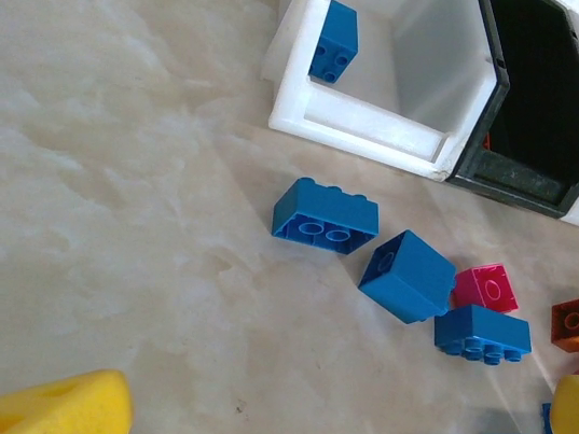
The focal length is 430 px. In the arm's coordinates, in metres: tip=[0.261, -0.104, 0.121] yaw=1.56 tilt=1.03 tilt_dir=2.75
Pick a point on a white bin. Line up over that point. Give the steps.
White bin: at (356, 124)
Going straight down, the gripper lands at: (204, 421)
Gap right in the image ≈ 0.051 m
Gap up in the image ≈ 0.154 m
Image right, in the arm's axes = (cos(yaw), sin(yaw)) = (cos(1.56), sin(1.56)) = (0.011, 1.000)
Image up, in the arm's axes = (-sin(yaw), cos(yaw)) = (-1.000, 0.011)
Move = gap right * image right + gap up * image up = 0.051 * (0.011, 1.000) + 0.154 * (-1.000, 0.011) = (-0.153, 0.053) m
Goal = tip + move = (0.261, -0.104) + (-0.153, 0.053) = (0.108, -0.051) m
Distance to move = sqrt((-0.153)^2 + 0.053^2) = 0.162 m
Lined up before the move (within 0.02 m)? 0.162 >= 0.02, so no
